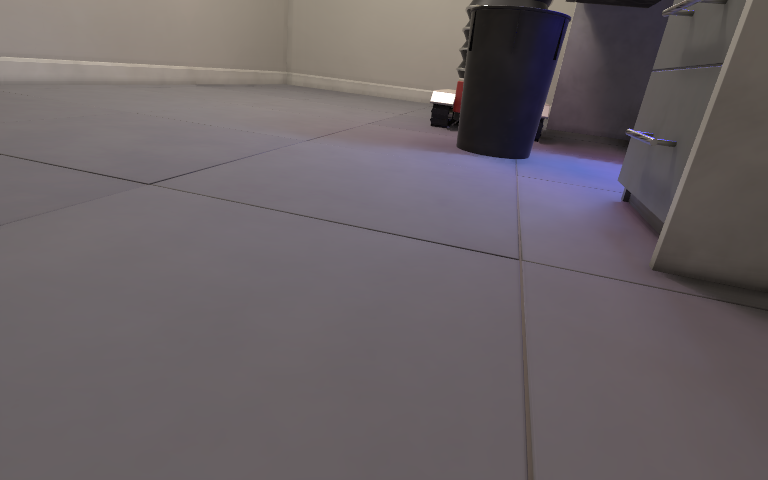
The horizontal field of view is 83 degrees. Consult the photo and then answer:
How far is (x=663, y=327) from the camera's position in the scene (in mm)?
461

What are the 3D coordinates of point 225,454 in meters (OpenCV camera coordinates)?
(-0.094, 0.127, 0.257)

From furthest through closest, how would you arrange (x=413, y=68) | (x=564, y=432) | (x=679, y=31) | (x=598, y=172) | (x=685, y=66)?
(x=413, y=68) > (x=598, y=172) > (x=679, y=31) > (x=685, y=66) > (x=564, y=432)

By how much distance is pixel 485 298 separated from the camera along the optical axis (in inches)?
18.82

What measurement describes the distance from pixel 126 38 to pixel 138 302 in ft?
7.596

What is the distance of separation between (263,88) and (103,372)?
299.5 centimetres

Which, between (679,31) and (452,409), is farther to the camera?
(679,31)

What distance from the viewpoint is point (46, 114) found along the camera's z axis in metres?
1.201

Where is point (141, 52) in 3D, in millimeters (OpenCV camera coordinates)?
(-1262, -976, 2264)

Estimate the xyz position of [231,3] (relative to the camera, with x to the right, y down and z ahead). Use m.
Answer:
(-1.007, -1.562, 2.872)

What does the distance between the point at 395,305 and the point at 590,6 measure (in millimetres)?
2496

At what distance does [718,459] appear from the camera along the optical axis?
0.972ft

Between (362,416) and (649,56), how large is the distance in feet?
8.764

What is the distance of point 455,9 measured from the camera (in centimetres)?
323.7

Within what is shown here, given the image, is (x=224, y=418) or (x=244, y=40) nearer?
(x=224, y=418)

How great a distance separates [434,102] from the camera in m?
1.901

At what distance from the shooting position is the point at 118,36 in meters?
2.117

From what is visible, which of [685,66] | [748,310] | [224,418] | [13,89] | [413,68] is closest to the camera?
[224,418]

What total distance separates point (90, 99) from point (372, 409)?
1760 mm

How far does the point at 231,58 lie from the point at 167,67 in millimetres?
638

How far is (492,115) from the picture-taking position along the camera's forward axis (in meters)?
1.327

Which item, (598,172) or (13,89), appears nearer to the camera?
(598,172)

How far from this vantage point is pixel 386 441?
11.00 inches
